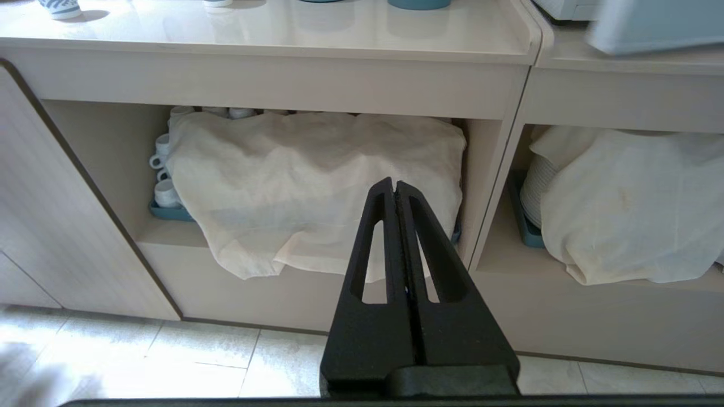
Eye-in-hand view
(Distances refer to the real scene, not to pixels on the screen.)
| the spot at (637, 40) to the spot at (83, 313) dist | 159.1 cm |
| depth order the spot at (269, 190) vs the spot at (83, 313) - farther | the spot at (83, 313) |
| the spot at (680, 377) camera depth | 105.3 cm |
